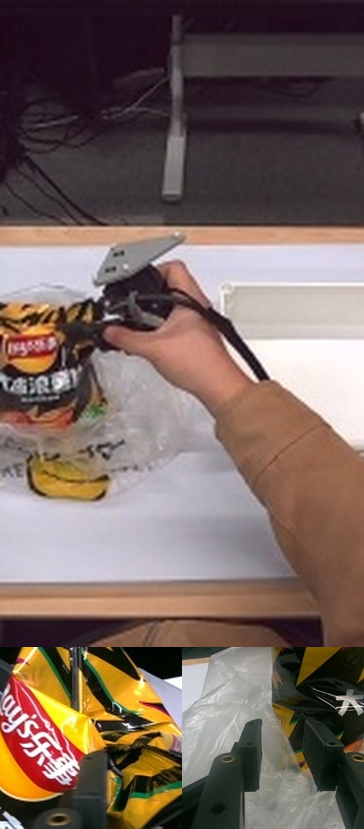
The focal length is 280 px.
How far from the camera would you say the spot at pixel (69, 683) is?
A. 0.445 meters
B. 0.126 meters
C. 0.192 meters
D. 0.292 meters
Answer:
B. 0.126 meters
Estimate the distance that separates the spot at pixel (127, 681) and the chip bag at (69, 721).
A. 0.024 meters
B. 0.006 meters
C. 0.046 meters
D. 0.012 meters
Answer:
C. 0.046 meters
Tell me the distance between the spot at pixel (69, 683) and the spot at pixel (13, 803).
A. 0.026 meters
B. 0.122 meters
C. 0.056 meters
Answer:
C. 0.056 meters
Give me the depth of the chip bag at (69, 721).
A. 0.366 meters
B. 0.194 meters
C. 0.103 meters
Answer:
C. 0.103 meters
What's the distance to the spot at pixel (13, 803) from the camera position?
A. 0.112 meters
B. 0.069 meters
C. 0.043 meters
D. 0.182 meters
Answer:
A. 0.112 meters
